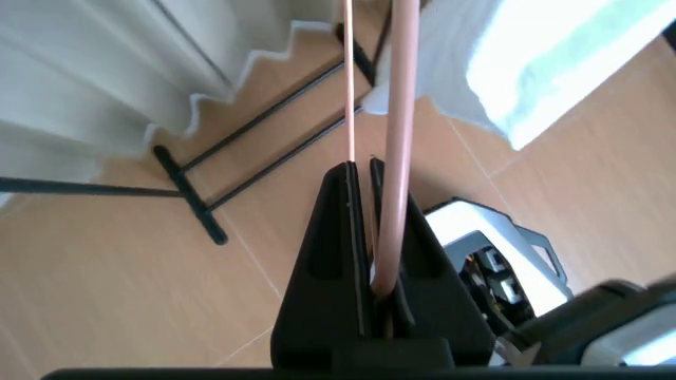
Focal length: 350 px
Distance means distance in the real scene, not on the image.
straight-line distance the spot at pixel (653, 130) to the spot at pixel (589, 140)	0.24 meters
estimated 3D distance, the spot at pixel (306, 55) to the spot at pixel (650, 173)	1.30 meters
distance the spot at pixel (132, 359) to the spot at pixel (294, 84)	1.11 meters
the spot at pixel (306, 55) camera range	1.24 meters
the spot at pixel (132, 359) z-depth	1.18 meters
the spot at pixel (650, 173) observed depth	1.22 meters
